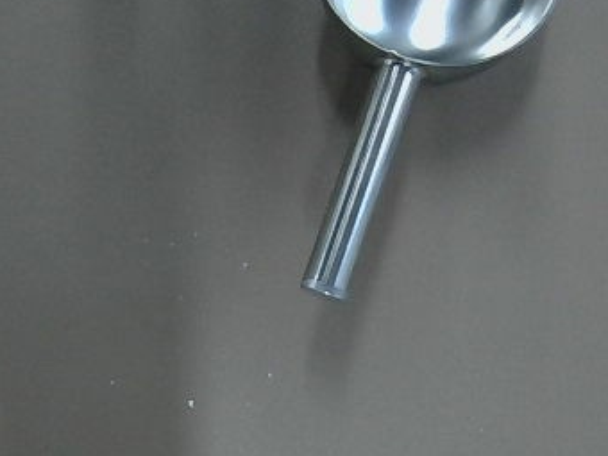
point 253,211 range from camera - 37.2 centimeters.
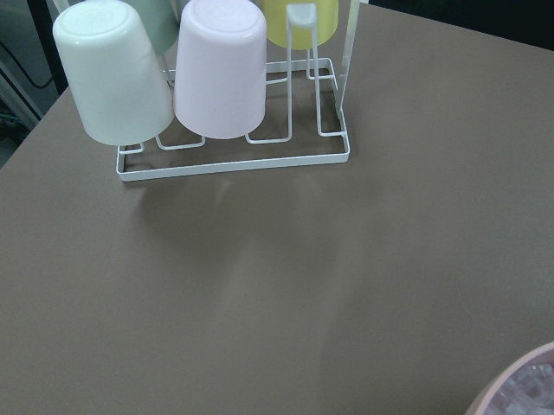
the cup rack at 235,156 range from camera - 40.8 centimeters.
